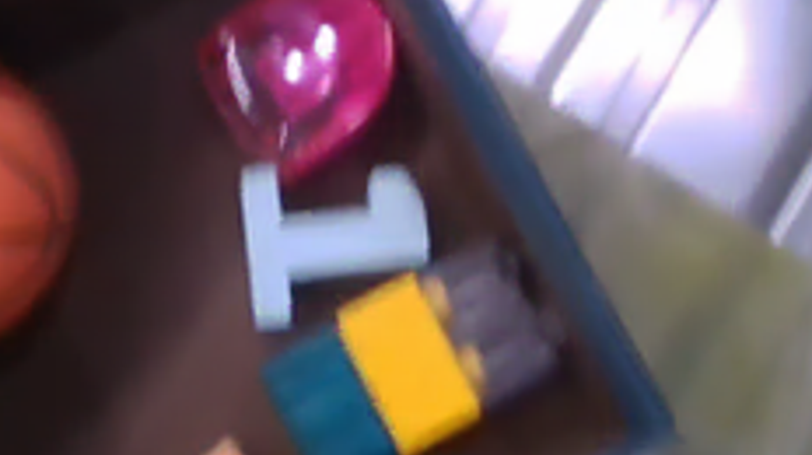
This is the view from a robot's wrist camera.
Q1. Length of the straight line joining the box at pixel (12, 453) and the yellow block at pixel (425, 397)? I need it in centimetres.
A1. Around 9.7 cm, point to point.

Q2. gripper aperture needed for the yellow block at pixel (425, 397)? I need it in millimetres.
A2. 20 mm wide.

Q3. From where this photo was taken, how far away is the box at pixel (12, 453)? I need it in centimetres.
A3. That's 36.1 cm.

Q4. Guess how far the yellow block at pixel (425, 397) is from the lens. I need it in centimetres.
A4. About 33.7 cm from the camera.

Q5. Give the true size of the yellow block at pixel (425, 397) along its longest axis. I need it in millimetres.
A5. 35 mm or so.

